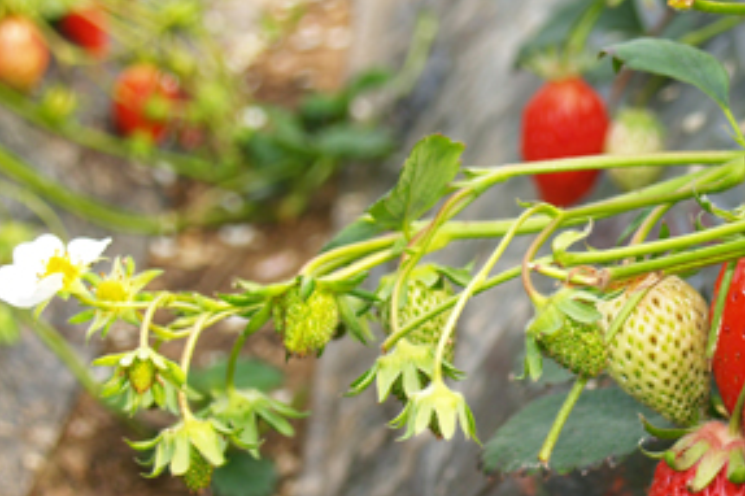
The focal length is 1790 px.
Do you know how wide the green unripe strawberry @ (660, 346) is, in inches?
0.7 in

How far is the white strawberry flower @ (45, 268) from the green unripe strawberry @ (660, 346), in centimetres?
10.9 cm

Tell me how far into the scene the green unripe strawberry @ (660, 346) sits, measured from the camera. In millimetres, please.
319 mm

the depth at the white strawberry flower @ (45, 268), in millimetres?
314 mm

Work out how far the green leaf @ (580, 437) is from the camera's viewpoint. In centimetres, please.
35.5 cm

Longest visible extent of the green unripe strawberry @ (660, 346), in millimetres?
28 mm

